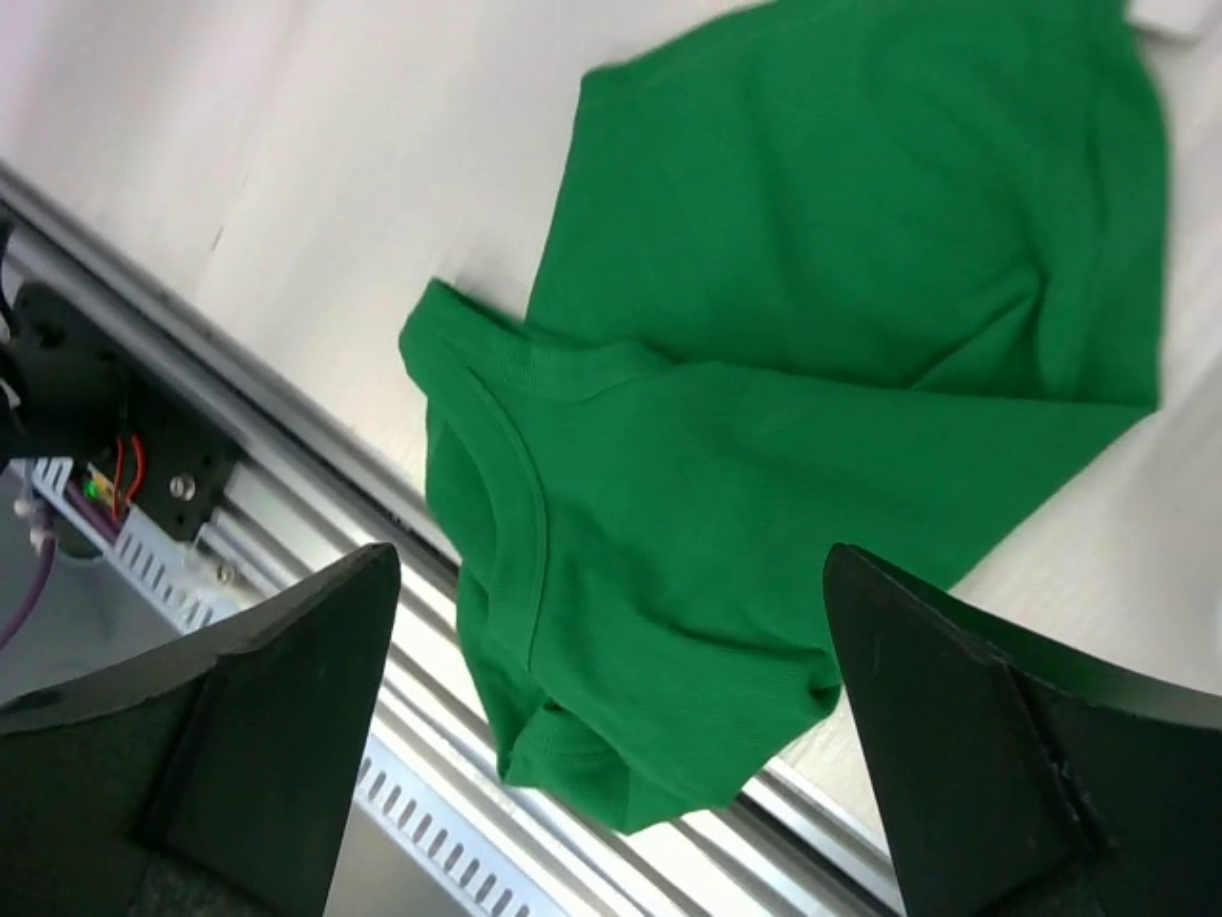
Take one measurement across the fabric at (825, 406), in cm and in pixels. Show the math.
Real size ≈ 24.4 cm
Edge pixels: (575, 139), (973, 564)
Apparent size = √((973 - 575)² + (564 - 139)²) = 582 px
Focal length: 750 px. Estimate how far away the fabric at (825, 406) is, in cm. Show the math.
Depth = focal length × real size / apparent size = 750 × 24.4 / 582 = 31.4 cm
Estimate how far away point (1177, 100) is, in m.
0.262
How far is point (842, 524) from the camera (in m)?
0.278
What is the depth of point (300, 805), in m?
0.104
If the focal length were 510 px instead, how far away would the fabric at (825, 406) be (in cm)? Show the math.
Depth = focal length × real size / apparent size = 510 × 24.4 / 582 = 21.4 cm
